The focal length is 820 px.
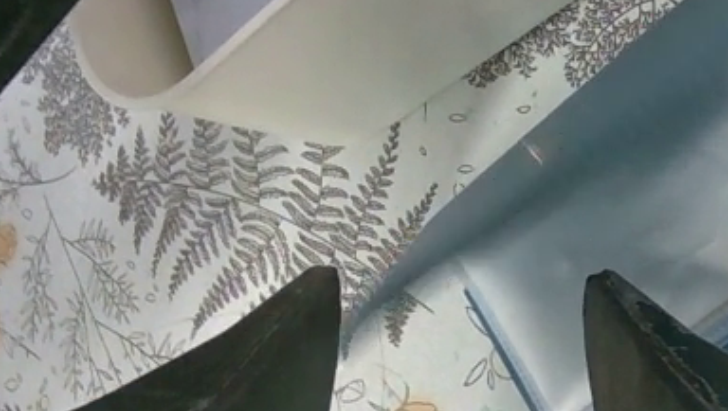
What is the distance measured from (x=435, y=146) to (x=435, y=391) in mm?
71

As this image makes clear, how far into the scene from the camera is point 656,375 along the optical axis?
9.3 centimetres

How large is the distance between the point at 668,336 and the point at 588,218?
0.299 ft

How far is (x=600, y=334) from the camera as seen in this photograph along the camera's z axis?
0.131m

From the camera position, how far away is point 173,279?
305 millimetres

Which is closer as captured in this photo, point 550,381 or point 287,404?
point 287,404

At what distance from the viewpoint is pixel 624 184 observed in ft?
0.618

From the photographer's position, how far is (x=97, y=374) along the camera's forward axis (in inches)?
12.81

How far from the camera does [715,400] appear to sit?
8.2 centimetres

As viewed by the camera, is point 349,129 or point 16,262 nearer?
point 349,129

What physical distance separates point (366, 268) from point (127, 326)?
0.111m

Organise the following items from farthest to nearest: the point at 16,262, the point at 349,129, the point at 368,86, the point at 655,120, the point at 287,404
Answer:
1. the point at 16,262
2. the point at 349,129
3. the point at 368,86
4. the point at 655,120
5. the point at 287,404

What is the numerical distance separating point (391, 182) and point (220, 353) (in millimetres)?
151

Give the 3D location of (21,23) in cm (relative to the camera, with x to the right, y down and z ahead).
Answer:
(-4.2, -2.3, 10.7)

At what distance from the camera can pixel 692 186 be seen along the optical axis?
0.592 ft

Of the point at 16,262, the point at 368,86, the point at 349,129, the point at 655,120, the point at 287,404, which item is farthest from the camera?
the point at 16,262

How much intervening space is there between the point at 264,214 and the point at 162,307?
58 mm

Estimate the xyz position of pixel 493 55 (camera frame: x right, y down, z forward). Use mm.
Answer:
(38, -43, 234)

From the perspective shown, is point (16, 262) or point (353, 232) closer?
point (353, 232)

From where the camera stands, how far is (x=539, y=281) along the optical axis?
19.8 cm

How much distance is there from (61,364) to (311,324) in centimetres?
24.3

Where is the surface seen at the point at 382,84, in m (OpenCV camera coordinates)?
(0.005, -0.033, 0.221)

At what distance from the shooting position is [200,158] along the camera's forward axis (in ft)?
0.994
